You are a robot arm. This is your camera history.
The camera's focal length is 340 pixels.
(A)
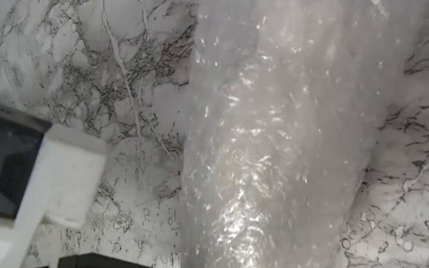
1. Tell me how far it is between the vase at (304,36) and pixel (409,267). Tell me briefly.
The direct distance between the vase at (304,36) and pixel (409,267) works out to 12 cm.
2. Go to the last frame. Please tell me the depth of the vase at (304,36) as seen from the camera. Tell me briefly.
From the lens, the vase at (304,36) is about 13 cm away.
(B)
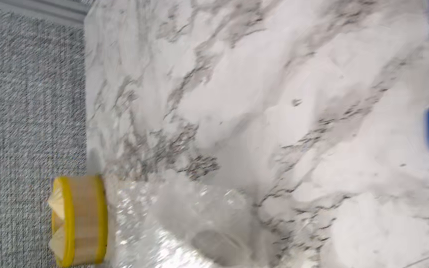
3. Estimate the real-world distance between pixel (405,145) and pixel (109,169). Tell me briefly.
The direct distance between pixel (405,145) and pixel (109,169) works out to 56 cm.
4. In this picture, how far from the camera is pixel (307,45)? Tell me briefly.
Pixel (307,45) has a depth from the camera of 23 cm.
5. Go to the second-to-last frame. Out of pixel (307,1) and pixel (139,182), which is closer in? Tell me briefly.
Of pixel (307,1) and pixel (139,182), nearest the camera position is pixel (307,1).
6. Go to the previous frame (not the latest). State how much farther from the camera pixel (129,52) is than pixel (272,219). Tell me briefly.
The additional distance from the camera to pixel (129,52), beyond pixel (272,219), is 21 cm.
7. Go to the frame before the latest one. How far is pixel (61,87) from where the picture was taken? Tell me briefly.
The range from the camera to pixel (61,87) is 44 cm.
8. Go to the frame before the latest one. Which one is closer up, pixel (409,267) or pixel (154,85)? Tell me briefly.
Depth-wise, of pixel (409,267) and pixel (154,85), the nearer is pixel (409,267).
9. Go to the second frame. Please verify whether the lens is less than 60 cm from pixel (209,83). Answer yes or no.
yes
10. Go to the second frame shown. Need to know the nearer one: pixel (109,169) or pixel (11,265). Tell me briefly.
Of pixel (109,169) and pixel (11,265), the shallower in depth is pixel (109,169).
